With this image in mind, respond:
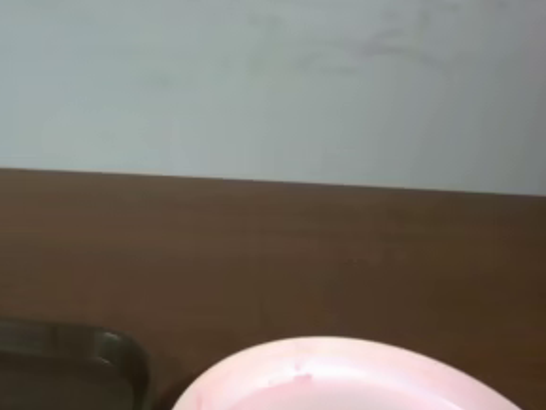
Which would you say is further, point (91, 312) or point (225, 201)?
point (225, 201)

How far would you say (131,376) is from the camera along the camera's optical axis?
0.349 m

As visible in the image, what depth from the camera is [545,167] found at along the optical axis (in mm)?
652

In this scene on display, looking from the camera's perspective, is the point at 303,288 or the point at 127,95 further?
the point at 127,95

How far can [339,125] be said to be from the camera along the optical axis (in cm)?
62.5

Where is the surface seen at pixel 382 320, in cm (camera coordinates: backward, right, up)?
(-43.8, 7.3, -8.0)

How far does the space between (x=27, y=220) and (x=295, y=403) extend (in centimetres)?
31.5

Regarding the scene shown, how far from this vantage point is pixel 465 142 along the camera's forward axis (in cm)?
63.8

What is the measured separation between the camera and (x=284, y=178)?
645mm

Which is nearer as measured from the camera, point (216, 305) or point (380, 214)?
point (216, 305)

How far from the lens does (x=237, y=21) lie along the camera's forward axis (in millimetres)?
578

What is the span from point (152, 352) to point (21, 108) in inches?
13.52

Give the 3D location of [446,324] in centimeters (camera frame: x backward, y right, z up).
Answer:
(-44.3, 11.6, -8.2)

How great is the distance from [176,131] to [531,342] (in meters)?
0.362

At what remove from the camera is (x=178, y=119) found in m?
0.613

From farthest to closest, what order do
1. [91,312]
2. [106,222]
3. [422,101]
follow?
[422,101] > [106,222] > [91,312]

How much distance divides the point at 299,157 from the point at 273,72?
0.295ft

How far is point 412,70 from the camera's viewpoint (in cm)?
60.6

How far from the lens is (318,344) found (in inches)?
13.69

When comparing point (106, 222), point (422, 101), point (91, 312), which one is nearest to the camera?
point (91, 312)

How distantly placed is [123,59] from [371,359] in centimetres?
38.3

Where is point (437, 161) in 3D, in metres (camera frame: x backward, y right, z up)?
(-0.645, 0.156, 0.041)

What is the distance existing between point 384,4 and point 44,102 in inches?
13.14
